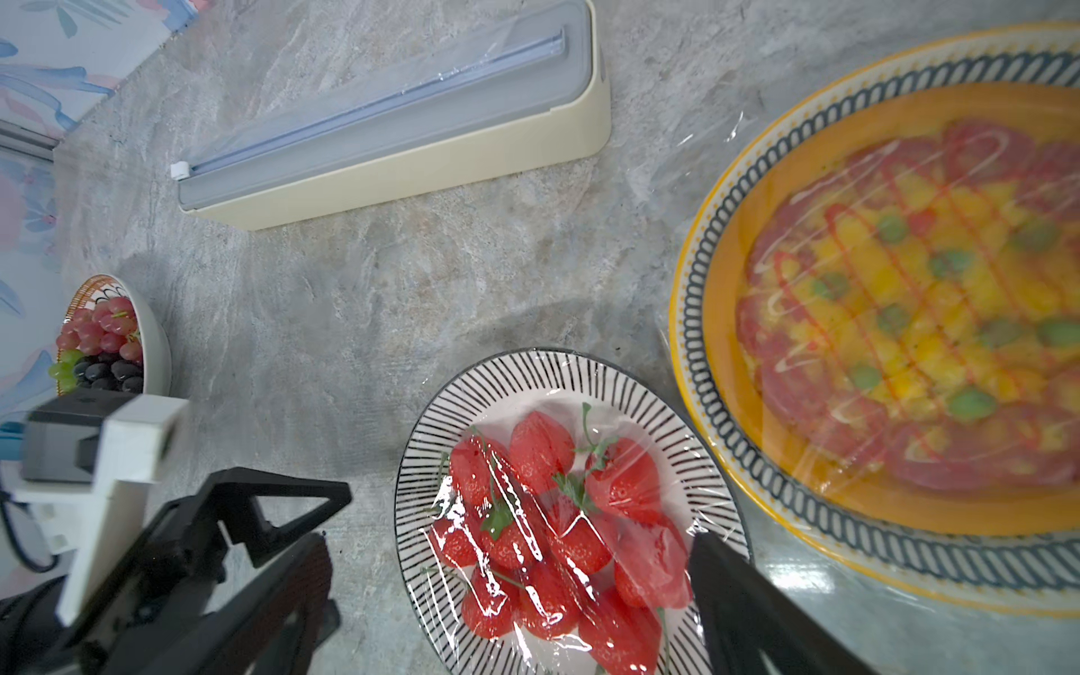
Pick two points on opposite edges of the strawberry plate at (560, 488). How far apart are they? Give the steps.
Actual size ≈ 20.2 cm
Edge pixels: (395, 511), (739, 511)
Size in the image = 739 − 395 = 344 px
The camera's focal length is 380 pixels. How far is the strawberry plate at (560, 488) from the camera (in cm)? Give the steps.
Depth = focal length × actual size / size in the image = 380 × 20.2 / 344 = 22.3 cm
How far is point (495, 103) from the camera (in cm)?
20.8
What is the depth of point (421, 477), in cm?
25.5
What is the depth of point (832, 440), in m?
0.18
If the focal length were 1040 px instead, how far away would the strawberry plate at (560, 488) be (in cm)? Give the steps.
Depth = focal length × actual size / size in the image = 1040 × 20.2 / 344 = 61.1 cm
